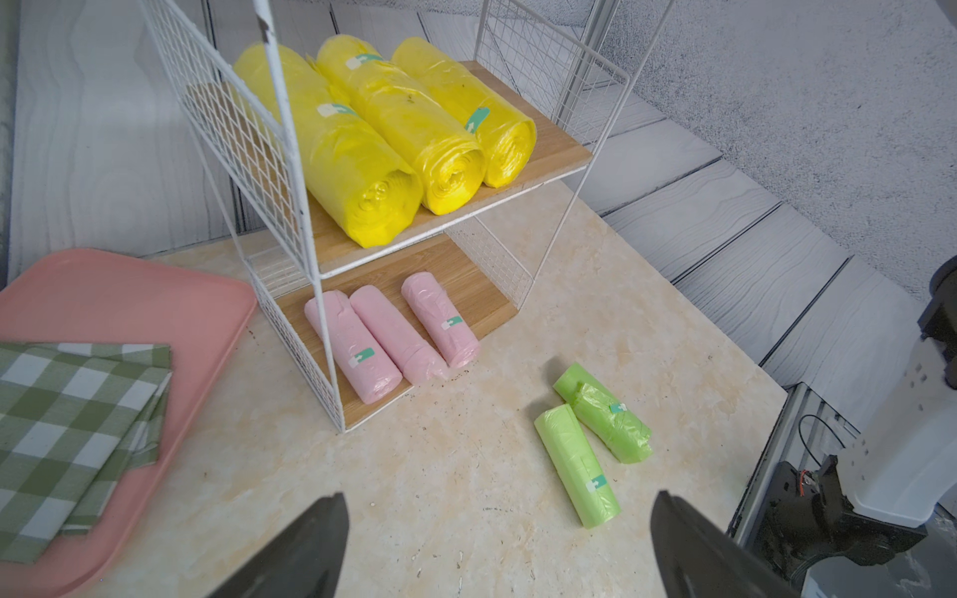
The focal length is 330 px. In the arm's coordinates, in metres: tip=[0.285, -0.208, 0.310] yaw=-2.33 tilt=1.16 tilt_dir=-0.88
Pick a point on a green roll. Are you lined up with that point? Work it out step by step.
Green roll: pixel (556, 424)
Where the gripper would land, going straight down: (404, 573)
Error right in the image ≈ 0.157 m
Error up in the image ≈ 0.139 m
Image right, in the arm's axes = (cos(yaw), sin(yaw)) = (cos(-2.33), sin(-2.33)) = (-0.688, -0.725)
Image up, in the arm's axes = (-sin(yaw), cos(yaw)) = (0.725, -0.688)
Move = error right · image right + error up · image up = 0.157 · (-0.688, -0.725) + 0.139 · (0.725, -0.688) = (-0.007, -0.209) m
Target = tip + move = (0.285, -0.208) + (-0.007, -0.209) = (0.278, -0.417) m
Length of the move = √((-0.007)² + (-0.209)²) = 0.209 m
Lined up (within 0.02 m)? 0.209 ≥ 0.02, so no
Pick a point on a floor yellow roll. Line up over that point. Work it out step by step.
Floor yellow roll: pixel (503, 129)
Where the gripper would land, going straight down: (404, 573)
Error right in the image ≈ 0.009 m
Error up in the image ≈ 0.225 m
Image right, in the arm's axes = (cos(yaw), sin(yaw)) = (cos(-2.33), sin(-2.33)) = (-0.688, -0.725)
Image up, in the arm's axes = (-sin(yaw), cos(yaw)) = (0.725, -0.688)
Move = error right · image right + error up · image up = 0.009 · (-0.688, -0.725) + 0.225 · (0.725, -0.688) = (0.157, -0.161) m
Target = tip + move = (0.285, -0.208) + (0.157, -0.161) = (0.442, -0.369) m
Length of the move = √(0.157² + (-0.161)²) = 0.225 m
Lined up already (within 0.02 m)? 0.225 ≥ 0.02, so no
